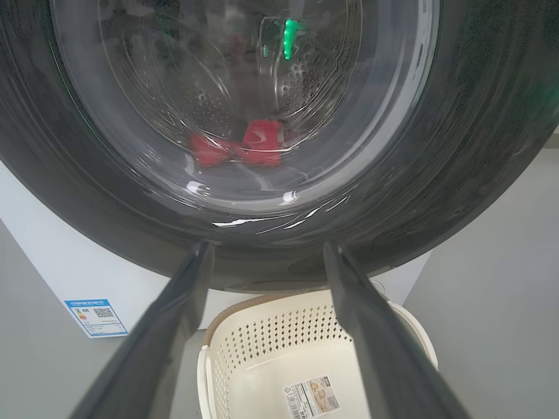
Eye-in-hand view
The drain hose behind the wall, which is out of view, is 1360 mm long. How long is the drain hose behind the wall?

1360 mm

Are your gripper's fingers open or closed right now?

Open

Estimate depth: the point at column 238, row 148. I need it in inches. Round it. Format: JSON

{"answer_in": 14}

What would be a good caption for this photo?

A wrist camera looks down at the round glass door of a washing machine, with a cream basket below it.

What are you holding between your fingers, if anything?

Nothing

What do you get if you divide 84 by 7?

Dividing 84 by 7 gives 12.

